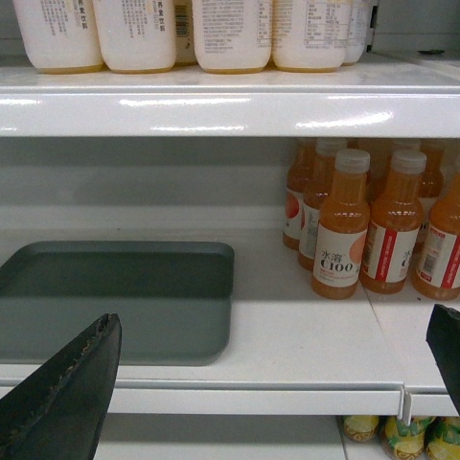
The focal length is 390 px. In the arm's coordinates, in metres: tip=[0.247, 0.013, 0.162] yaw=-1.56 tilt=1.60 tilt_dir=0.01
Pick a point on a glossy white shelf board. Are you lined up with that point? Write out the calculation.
Glossy white shelf board: pixel (309, 335)
Spot straight below the gripper: below the image
Offset right in the image ≈ 0.072 m
Offset up in the image ≈ 0.272 m
Image right, in the arm's axes = (cos(yaw), sin(yaw)) = (cos(-1.56), sin(-1.56)) = (0.011, -1.000)
Image up, in the arm's axes = (-sin(yaw), cos(yaw)) = (1.000, 0.011)
Move = offset right × image right + offset up × image up = 0.072 × (0.011, -1.000) + 0.272 × (1.000, 0.011) = (0.273, -0.069) m
Goal = tip + move = (0.247, 0.013) + (0.273, -0.069) = (0.520, -0.056) m
Length of the move = √(0.273² + (-0.069)²) = 0.282 m
Lined up (within 0.02 m)? 0.282 ≥ 0.02, so no
